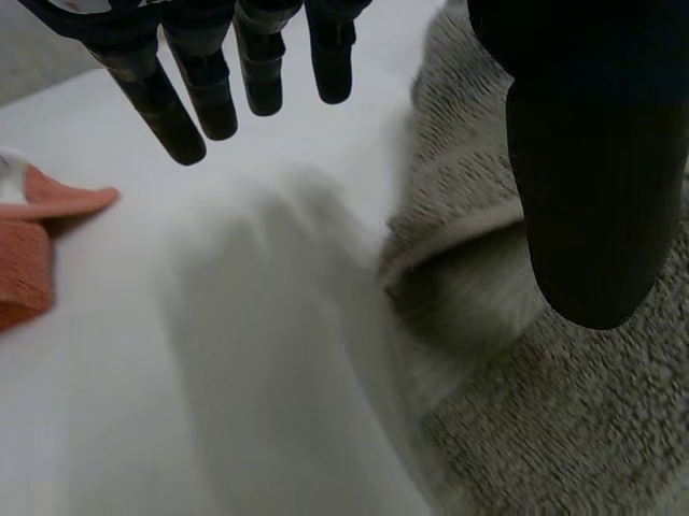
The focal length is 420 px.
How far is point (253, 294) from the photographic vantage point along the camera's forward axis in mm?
179

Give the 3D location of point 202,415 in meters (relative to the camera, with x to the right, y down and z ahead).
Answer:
(-0.051, 0.055, 0.149)

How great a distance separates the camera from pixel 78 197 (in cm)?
24.6

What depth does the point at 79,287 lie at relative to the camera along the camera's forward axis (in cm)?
20.6

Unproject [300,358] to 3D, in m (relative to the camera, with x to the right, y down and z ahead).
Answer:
(-0.016, 0.036, 0.155)

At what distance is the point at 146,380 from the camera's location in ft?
0.535

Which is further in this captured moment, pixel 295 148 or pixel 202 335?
pixel 295 148

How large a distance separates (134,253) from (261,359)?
0.104m

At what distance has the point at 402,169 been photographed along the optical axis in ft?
0.709

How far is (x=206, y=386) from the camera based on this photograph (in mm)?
156

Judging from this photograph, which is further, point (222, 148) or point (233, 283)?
point (222, 148)

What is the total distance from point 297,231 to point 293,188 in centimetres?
3.5

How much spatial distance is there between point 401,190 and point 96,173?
0.220m

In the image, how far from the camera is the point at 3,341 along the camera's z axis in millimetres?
193

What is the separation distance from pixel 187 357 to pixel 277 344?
0.037 meters

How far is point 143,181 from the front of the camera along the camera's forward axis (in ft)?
0.880

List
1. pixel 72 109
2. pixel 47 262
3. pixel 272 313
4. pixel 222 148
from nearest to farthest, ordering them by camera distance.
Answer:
pixel 272 313 < pixel 47 262 < pixel 222 148 < pixel 72 109

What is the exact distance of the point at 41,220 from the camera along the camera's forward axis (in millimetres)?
232

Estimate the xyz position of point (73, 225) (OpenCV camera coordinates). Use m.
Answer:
(-0.159, -0.021, 0.246)

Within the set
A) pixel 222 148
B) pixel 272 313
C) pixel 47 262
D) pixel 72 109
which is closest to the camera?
pixel 272 313

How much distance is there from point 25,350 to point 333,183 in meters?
0.162

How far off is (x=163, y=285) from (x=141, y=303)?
12 millimetres

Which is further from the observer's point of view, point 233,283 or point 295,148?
point 295,148
